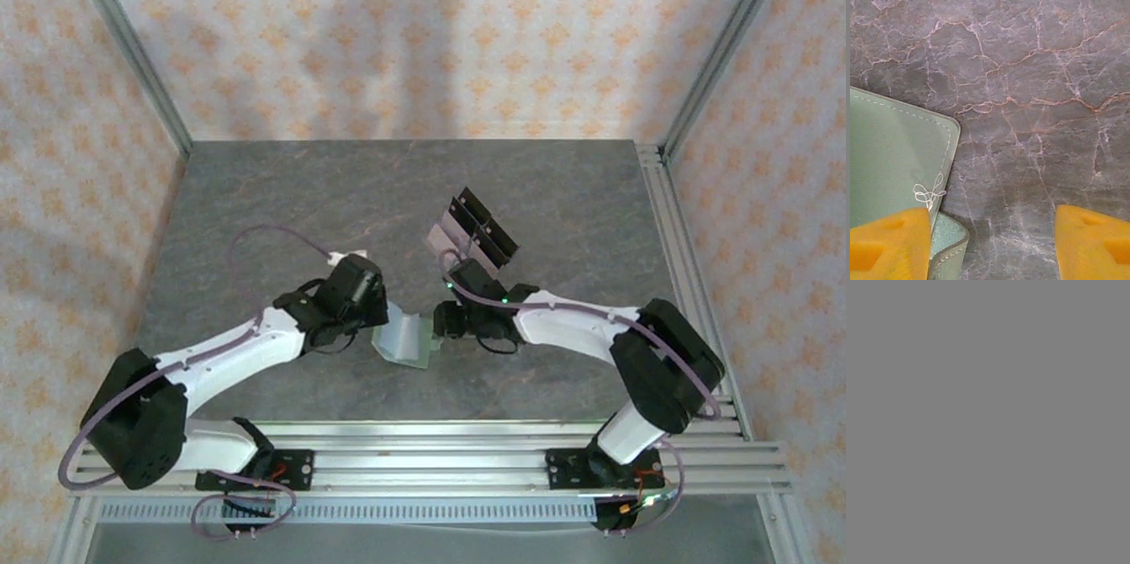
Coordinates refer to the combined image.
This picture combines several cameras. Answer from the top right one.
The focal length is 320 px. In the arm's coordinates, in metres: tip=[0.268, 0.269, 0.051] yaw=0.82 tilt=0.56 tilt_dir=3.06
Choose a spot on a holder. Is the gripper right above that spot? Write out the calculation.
Holder: pixel (882, 148)
Spot straight below the gripper: (1022, 188)
Offset right in the image: about -0.065 m
Offset up in the image: about 0.012 m
Image right, in the arm's axes = (cos(yaw), sin(yaw)) = (cos(0.82), sin(0.82)) = (0.682, 0.731)
Image up, in the arm's axes = (-sin(yaw), cos(yaw)) = (-0.731, 0.682)
Move = offset right * image right + offset up * image up = -0.065 * (0.682, 0.731) + 0.012 * (-0.731, 0.682) = (-0.053, -0.039) m
Target = tip + move = (0.268, 0.269) + (-0.053, -0.039) = (0.215, 0.230) m
Length of the move = sqrt((-0.053)^2 + (-0.039)^2) = 0.066 m
Lined up (within 0.02 m)? 0.066 >= 0.02, so no
